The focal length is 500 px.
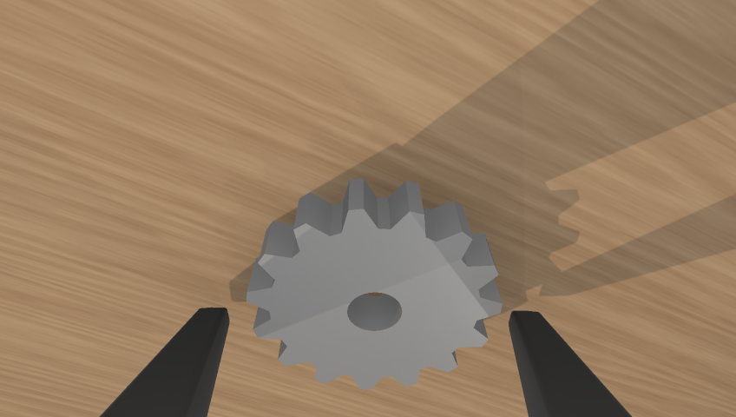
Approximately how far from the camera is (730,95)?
3.99 inches

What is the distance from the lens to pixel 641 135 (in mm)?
106

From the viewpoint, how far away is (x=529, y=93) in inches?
3.96

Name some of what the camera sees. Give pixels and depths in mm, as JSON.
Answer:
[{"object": "gear", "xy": [374, 261], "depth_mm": 110}]

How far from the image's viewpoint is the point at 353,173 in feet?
0.36

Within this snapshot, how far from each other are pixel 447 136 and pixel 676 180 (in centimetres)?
5.4

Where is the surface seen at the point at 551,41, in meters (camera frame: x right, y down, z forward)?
(0.035, -0.032, 0.095)

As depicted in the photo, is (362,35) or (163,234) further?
(163,234)

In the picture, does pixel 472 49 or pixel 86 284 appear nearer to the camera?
pixel 472 49

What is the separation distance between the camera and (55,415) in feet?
0.53

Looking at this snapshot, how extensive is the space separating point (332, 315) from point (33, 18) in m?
0.09

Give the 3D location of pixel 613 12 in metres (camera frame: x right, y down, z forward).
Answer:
(0.045, -0.036, 0.092)

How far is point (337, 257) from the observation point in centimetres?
10.9

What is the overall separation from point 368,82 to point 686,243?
0.09 m

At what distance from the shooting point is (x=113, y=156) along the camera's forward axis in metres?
0.11

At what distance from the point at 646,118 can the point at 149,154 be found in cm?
10.6

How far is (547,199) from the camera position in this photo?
0.379ft

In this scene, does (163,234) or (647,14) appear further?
(163,234)
